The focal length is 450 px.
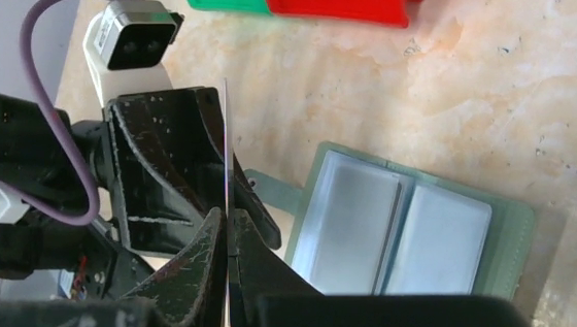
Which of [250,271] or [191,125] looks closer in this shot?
[250,271]

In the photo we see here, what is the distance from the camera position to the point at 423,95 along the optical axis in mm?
292

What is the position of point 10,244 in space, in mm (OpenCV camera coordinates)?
(-320, 94, 483)

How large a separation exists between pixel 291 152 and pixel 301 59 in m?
0.077

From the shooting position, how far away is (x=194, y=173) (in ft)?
0.990

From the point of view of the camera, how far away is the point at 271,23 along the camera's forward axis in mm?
396

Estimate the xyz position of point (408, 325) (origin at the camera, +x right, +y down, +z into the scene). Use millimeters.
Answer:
(9, 12, 34)

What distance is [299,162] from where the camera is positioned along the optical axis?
1.167 ft

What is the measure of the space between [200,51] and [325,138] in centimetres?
20.1

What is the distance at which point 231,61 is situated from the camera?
0.429 m

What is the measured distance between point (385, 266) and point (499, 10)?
0.164 m

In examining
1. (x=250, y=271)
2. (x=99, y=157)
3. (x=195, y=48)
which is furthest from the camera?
(x=195, y=48)

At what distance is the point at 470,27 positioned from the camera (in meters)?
0.278

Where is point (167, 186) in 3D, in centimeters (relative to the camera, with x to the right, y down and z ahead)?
(-7.2, 1.3, 25.9)

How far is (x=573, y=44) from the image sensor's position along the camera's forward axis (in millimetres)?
241

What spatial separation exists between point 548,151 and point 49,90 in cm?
77.9

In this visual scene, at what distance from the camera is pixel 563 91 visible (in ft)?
0.794

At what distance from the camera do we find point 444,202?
0.252m

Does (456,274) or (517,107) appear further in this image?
(517,107)

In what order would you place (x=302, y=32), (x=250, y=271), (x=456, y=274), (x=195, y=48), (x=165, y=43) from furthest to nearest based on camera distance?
1. (x=195, y=48)
2. (x=302, y=32)
3. (x=165, y=43)
4. (x=456, y=274)
5. (x=250, y=271)

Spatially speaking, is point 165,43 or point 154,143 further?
point 165,43

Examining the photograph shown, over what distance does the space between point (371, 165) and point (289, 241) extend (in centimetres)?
9.5

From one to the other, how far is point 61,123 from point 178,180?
0.114 m
